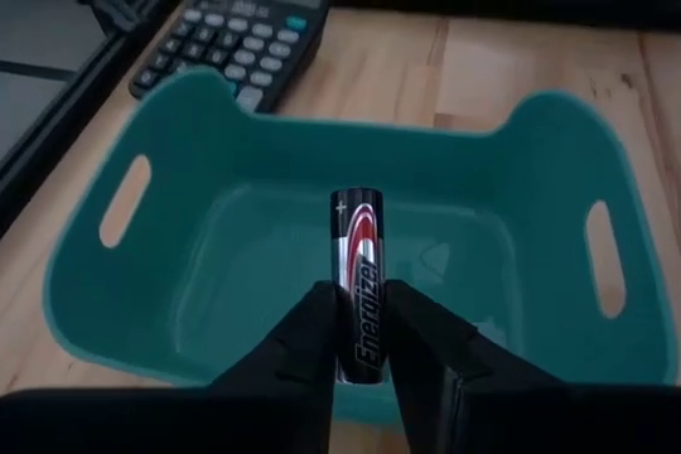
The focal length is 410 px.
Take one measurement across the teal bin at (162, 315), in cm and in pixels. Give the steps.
Actual size ≈ 20.6 cm
Edge pixels: (68, 226), (646, 226)
Size in pixels = 646 - 68 = 578 px
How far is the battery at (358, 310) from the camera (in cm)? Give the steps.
Actual size ≈ 4.6 cm
Edge pixels: (356, 188), (360, 382)
Size in pixels = sqrt((360 - 356)^2 + (382 - 188)^2) = 194 px
Depth = focal length * actual size / size in pixels = 410 * 4.6 / 194 = 9.7 cm
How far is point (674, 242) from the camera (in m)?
0.217
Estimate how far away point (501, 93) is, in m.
0.285
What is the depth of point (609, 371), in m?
0.134
